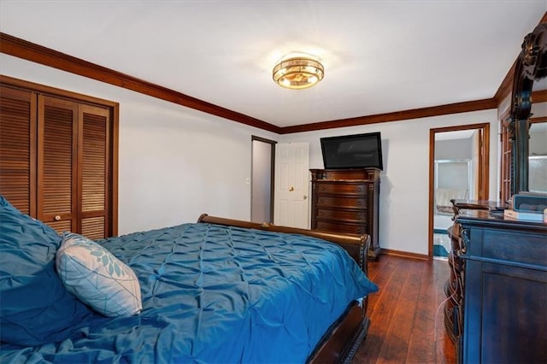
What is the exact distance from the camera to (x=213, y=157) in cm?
401

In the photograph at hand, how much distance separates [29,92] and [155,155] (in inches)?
49.3

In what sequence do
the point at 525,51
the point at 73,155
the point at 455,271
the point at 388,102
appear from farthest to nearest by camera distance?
the point at 388,102, the point at 73,155, the point at 455,271, the point at 525,51

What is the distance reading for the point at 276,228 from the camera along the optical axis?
2410 mm

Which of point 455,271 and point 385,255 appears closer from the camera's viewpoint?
point 455,271

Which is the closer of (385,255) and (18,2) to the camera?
(18,2)

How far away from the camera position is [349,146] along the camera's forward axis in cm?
446

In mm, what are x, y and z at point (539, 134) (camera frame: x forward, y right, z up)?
(1785, 1843, 328)

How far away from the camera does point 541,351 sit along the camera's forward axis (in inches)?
48.9

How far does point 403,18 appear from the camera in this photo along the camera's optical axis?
5.84 ft

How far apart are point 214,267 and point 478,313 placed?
141cm

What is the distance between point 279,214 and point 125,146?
3170 mm

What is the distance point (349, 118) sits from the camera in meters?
4.55

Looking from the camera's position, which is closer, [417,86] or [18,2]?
[18,2]

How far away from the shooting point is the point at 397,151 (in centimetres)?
423

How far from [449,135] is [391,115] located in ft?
10.9

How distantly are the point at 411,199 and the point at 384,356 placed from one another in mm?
2875

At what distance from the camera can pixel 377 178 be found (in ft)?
13.7

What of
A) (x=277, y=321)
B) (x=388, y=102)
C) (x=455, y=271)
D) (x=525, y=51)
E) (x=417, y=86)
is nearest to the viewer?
(x=277, y=321)

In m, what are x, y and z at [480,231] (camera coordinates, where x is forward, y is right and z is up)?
(1.32, 1.06, -0.25)

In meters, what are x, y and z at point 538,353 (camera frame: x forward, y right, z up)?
(1.25, 1.28, -0.83)

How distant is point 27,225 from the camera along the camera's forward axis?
107 centimetres

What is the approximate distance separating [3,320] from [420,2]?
2427 mm
